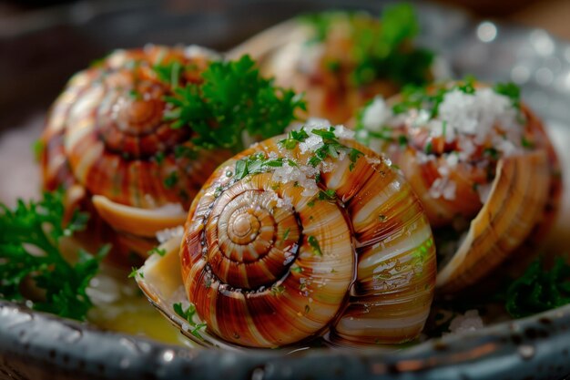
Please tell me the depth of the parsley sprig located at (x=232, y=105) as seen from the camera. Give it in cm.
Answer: 14
